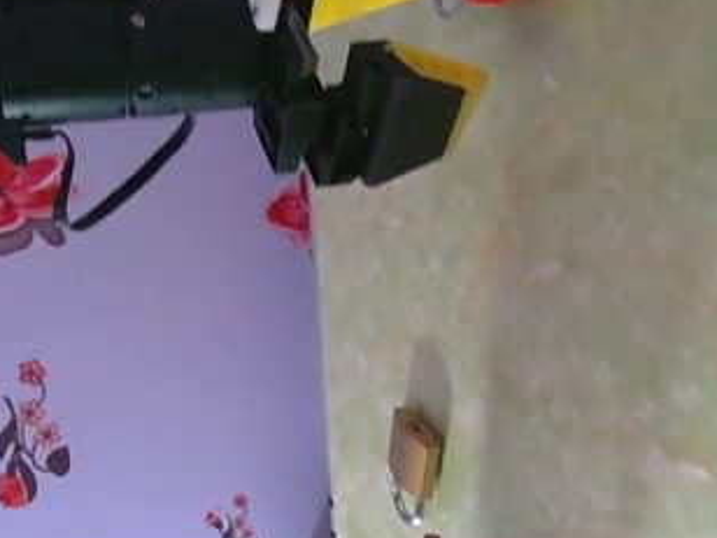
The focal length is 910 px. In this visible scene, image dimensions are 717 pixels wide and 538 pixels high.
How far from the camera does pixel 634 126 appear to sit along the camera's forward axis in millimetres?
372

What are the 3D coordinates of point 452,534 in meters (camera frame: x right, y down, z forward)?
(0.057, 0.161, 0.536)

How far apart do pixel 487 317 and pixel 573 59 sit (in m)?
0.146

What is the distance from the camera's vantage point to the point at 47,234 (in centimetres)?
72.5

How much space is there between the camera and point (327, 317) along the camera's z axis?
0.697m

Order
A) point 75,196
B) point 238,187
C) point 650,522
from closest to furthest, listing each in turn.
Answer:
point 650,522
point 75,196
point 238,187

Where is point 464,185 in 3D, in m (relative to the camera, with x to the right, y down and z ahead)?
(0.058, -0.045, 0.498)

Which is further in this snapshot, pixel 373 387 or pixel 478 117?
pixel 373 387

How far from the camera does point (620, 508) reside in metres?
0.392

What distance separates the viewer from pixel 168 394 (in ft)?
2.503

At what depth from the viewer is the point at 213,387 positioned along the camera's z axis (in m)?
0.777

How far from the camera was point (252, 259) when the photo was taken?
0.791 meters

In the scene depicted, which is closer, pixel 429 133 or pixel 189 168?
pixel 429 133

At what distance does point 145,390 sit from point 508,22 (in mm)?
450

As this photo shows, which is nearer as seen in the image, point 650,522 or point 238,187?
point 650,522

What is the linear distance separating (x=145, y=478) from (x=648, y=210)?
0.526 meters

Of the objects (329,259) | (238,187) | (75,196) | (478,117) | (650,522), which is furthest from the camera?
(238,187)

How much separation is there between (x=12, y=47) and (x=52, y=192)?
0.407 m

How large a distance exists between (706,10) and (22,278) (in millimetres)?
555

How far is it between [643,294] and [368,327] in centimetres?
27.8

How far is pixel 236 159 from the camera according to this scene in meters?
0.785

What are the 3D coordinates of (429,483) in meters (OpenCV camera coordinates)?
(0.044, 0.131, 0.546)

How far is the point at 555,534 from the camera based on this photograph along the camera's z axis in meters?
0.440
